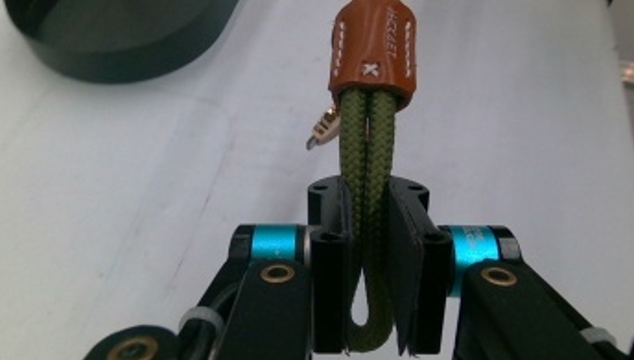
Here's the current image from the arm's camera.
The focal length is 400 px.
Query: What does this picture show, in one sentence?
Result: A black gripper with blue accents is holding a green braided cord loop that has a brown leather sleeve, above a pale surface.
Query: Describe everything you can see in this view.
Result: My black gripper fingers, with bright blue parts at the joints, are closed around a looped olive green braided cord. The cord comes out of a brown leather sleeve with white stitching, and a small metal piece sticks out beside it. Behind them is a pale, plain surface, with part of a dark, rounded object at the top left.
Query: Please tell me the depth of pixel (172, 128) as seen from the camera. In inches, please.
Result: Approximately 10.3 inches.
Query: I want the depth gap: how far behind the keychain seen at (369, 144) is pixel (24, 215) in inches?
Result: Approximately 5.3 inches.
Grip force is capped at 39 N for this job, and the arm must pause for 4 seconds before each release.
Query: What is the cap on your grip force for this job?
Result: 39 N
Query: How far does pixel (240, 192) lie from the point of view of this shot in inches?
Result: Approximately 9.4 inches.
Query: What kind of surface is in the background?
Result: It is a plain, pale whitish surface.
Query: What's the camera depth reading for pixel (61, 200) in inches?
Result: Approximately 9.3 inches.
